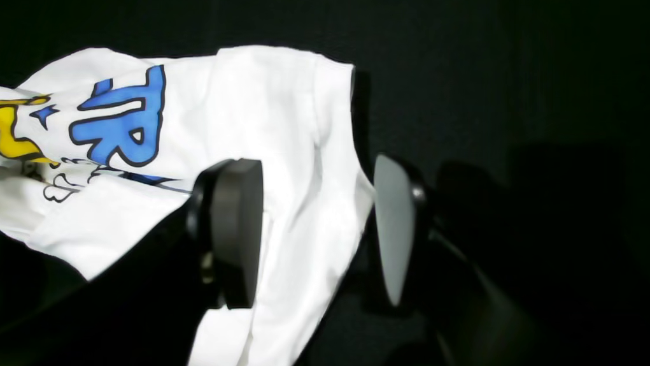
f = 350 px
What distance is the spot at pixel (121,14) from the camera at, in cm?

27.7 centimeters.

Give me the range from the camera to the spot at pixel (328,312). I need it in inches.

7.8 inches.

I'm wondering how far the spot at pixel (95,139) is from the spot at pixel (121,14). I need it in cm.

11.3 centimeters.

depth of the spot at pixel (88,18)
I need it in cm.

28.8 centimeters.

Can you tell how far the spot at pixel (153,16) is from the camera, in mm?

266 millimeters.

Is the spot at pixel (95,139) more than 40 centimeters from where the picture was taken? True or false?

False.

